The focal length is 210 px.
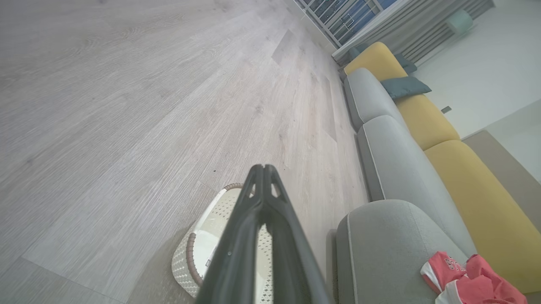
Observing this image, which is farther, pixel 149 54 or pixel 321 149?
pixel 321 149

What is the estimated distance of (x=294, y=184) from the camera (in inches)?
35.81

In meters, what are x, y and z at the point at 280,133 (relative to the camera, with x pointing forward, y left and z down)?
(1.068, -0.064, -0.064)

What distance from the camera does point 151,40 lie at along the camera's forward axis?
78.9cm

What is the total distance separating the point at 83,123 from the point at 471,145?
115.04 inches

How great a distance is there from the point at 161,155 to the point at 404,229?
0.763 m

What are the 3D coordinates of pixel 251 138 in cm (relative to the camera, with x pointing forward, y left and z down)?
(88.4, 7.1, -3.1)

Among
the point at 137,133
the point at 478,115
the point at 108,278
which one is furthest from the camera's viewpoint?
the point at 478,115

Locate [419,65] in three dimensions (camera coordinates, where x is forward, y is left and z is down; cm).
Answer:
(349.3, -261.7, -140.4)

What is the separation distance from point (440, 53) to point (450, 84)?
0.942m

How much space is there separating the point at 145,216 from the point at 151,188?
72 millimetres

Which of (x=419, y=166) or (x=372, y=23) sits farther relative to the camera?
(x=372, y=23)

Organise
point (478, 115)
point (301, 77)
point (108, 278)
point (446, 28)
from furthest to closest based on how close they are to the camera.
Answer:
point (446, 28) > point (478, 115) > point (301, 77) > point (108, 278)

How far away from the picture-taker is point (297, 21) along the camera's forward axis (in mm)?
3223

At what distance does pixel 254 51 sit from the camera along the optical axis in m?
1.413

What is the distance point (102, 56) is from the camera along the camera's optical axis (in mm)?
607

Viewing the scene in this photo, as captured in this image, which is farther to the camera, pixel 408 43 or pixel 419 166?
pixel 408 43

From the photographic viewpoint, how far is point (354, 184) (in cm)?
135.4

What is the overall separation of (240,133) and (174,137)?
0.281m

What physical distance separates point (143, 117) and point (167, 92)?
14.8 centimetres

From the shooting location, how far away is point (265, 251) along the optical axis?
1.809ft

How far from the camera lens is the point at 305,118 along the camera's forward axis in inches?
54.93

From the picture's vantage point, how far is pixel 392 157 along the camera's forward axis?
1.411m
